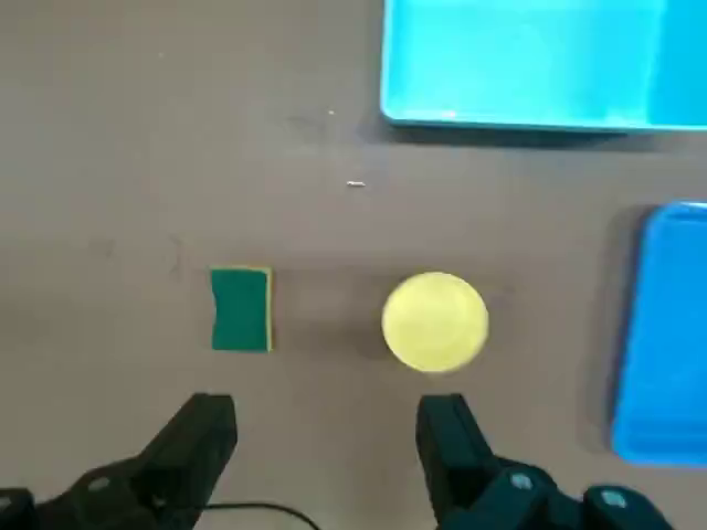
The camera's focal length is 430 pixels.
- required jaw opening for the green-topped rectangular sponge: 6.6 centimetres
- the small round yellow bowl width estimate: 12.1 centimetres
- the green-topped rectangular sponge distance from viewpoint: 51.5 centimetres
